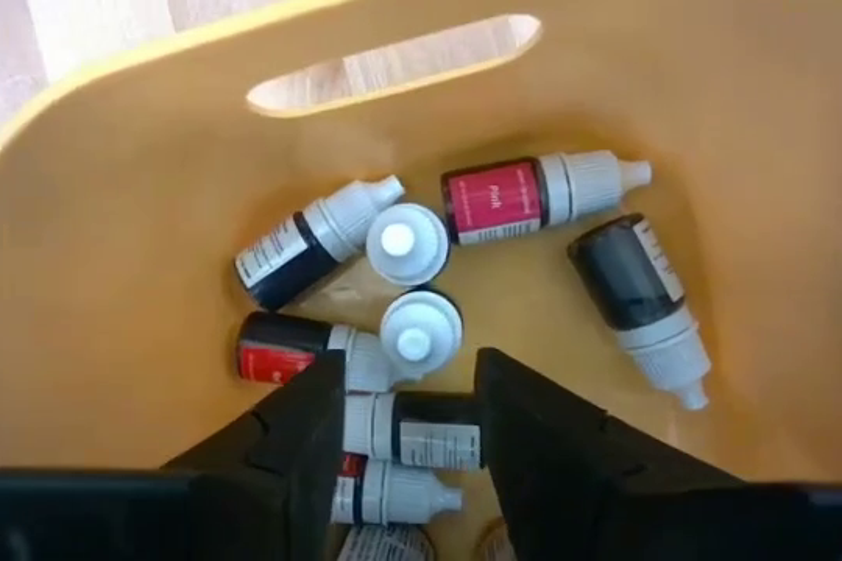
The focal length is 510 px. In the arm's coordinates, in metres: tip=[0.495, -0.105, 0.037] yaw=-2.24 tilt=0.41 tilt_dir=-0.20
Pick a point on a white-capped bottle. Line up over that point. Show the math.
White-capped bottle: pixel (406, 432)
Where the gripper would land: (409, 373)
Gap right in the picture ≈ -0.002 m
Gap up in the picture ≈ -0.017 m
Picture right, in the arm's axes = (cos(yaw), sin(yaw)) = (cos(-2.24), sin(-2.24)) = (-0.620, -0.784)
Picture up, in the arm's axes = (-sin(yaw), cos(yaw)) = (0.784, -0.620)
Move = gap right × picture right + gap up × picture up = -0.002 × (-0.620, -0.784) + (-0.017) × (0.784, -0.620) = (-0.012, 0.012) m
New position = tip + move = (0.495, -0.105) + (-0.012, 0.012) = (0.483, -0.093) m
Length of the move = √((-0.012)² + 0.012²) = 0.017 m
Lined up to begin with (within 0.02 m)? 0.017 < 0.02, so yes
